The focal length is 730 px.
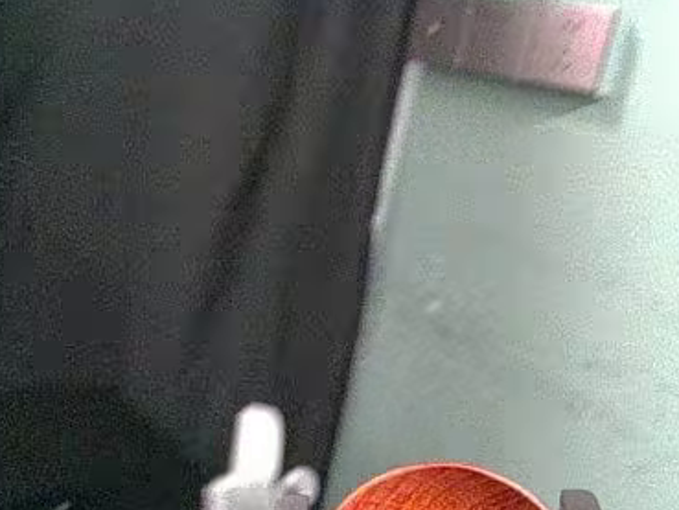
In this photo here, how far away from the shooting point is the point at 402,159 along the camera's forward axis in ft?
3.14

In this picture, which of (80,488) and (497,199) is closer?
(80,488)

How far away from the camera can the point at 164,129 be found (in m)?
0.83

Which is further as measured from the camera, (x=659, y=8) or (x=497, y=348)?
(x=497, y=348)

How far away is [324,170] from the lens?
3.051ft

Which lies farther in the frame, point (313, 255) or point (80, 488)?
point (313, 255)

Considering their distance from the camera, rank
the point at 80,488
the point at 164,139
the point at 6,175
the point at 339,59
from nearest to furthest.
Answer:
the point at 80,488, the point at 6,175, the point at 164,139, the point at 339,59

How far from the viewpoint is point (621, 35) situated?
730 mm

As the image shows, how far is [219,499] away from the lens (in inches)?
12.46

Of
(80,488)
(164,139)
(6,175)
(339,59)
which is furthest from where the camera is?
(339,59)

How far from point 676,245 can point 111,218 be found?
2.006 ft

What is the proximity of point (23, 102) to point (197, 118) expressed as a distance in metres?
0.18

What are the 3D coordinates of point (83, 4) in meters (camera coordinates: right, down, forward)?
(-0.256, -0.252, 0.742)

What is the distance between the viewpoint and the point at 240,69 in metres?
0.85

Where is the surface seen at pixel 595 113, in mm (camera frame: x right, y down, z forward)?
(277, -154, 767)

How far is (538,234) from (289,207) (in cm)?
31.5

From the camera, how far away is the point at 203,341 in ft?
3.14

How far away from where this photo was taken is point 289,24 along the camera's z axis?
86.7 centimetres

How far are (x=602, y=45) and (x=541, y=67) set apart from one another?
0.07m

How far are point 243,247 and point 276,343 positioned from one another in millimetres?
149

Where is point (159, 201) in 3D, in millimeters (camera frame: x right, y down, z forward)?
(-209, -62, 858)

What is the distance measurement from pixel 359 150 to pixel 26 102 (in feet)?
1.27

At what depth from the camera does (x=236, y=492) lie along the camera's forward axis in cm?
32.0
